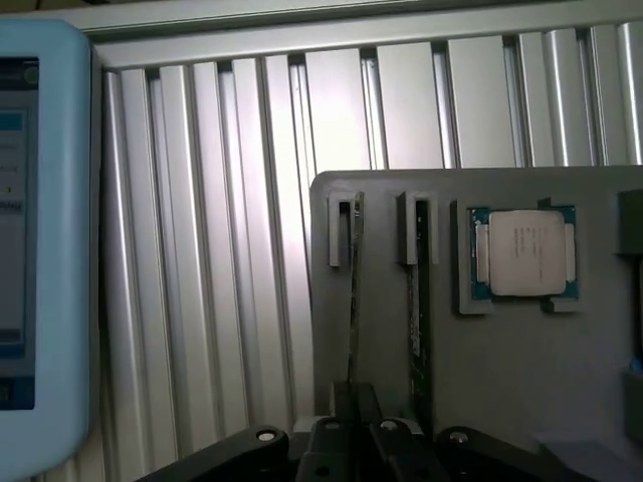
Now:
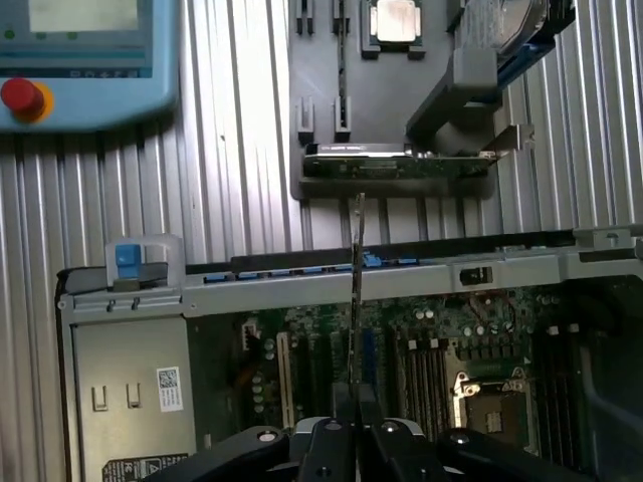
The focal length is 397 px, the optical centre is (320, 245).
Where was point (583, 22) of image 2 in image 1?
out of view
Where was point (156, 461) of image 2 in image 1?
out of view
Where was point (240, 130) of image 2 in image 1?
hidden
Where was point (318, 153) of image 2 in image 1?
out of view
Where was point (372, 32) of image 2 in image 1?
[478, 277]
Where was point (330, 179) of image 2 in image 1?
out of view
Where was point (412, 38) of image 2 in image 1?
[560, 289]
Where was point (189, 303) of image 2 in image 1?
out of view
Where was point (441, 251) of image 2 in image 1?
out of view
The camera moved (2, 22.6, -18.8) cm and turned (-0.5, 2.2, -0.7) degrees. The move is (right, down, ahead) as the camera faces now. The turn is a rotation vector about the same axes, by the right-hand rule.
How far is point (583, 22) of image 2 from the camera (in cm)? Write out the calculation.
In image 1: out of view, so can't triangulate
Estimated depth ≈ 41.8 cm
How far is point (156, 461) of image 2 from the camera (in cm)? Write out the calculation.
In image 1: out of view, so can't triangulate
Estimated depth ≈ 23.0 cm
